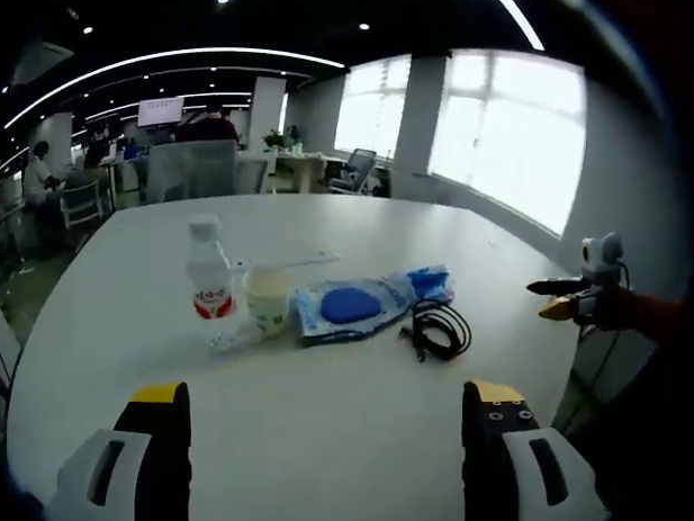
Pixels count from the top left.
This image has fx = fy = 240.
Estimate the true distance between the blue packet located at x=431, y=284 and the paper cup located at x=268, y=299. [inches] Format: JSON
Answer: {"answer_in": 13.1}
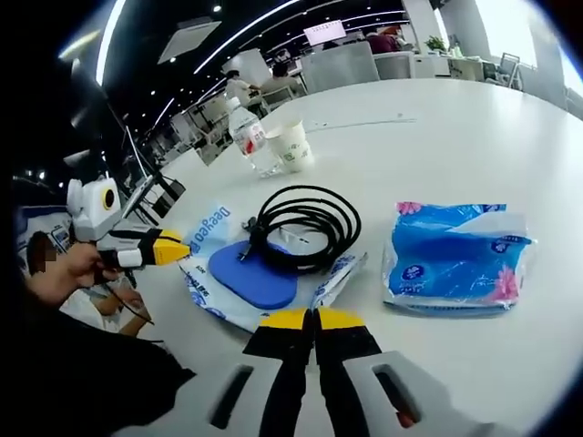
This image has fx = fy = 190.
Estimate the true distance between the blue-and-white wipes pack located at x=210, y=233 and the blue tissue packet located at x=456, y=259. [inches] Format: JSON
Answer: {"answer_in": 10.8}
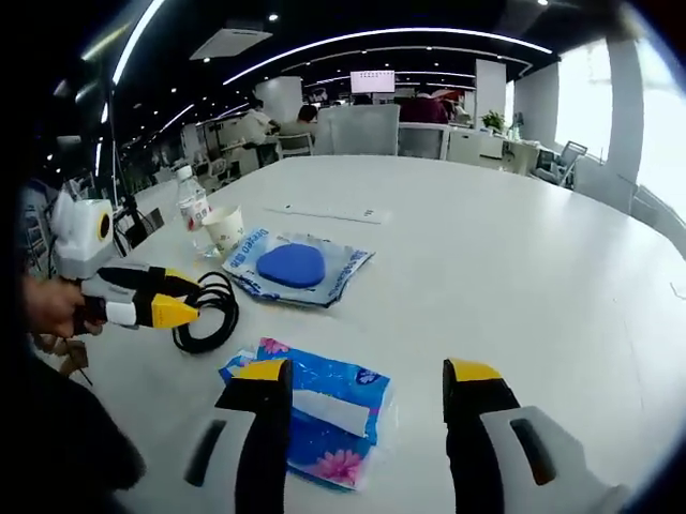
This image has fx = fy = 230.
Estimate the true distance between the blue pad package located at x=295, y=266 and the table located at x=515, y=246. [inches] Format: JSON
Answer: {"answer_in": 14.8}
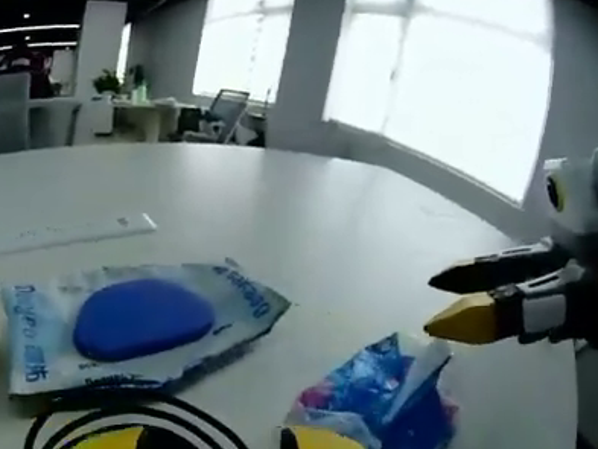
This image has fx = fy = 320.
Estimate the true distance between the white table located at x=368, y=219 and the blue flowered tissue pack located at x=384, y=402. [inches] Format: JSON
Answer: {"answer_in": 16.4}
